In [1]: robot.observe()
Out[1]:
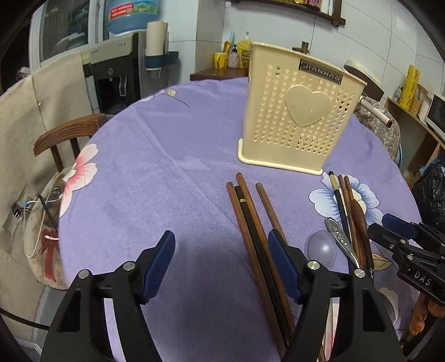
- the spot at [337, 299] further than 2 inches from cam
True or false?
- true
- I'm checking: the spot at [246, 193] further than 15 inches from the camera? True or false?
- false
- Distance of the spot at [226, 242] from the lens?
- The camera is 5.9 inches from the spot at [226, 242].
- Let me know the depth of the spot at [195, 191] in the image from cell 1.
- It's about 7.4 inches away.
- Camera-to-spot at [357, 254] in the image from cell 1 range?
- The depth is 5.3 inches.
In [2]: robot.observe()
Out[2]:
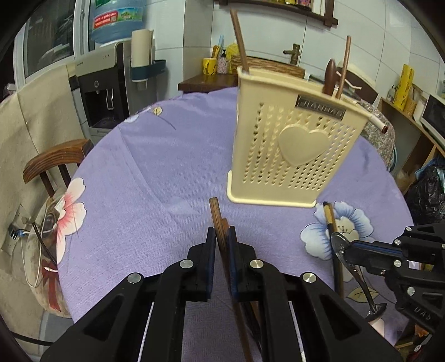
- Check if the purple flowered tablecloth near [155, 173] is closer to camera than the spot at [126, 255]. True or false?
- false
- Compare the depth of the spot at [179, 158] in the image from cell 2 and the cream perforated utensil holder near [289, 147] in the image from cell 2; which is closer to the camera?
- Looks like the cream perforated utensil holder near [289, 147] in the image from cell 2.
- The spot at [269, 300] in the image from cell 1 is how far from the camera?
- I'd estimate 4.4 inches.
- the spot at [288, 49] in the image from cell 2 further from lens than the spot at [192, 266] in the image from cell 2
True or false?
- true
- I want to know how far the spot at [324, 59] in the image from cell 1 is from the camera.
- It's 28.7 inches away.
